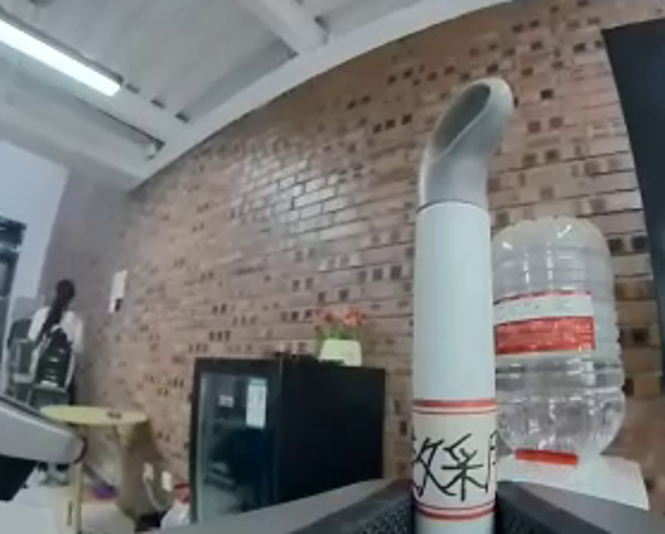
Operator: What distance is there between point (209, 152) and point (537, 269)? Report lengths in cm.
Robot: About 237.4cm apart.
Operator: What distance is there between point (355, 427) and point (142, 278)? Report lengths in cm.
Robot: About 227.0cm apart.
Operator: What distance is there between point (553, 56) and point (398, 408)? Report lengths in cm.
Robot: About 131.2cm apart.
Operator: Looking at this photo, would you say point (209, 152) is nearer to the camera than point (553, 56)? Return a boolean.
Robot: False
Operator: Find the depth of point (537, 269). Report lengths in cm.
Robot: Point (537, 269) sits about 54.1cm away.
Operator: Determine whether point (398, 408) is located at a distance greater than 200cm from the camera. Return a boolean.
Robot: False
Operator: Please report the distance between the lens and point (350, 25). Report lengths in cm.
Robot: Somewhere near 203.9cm.
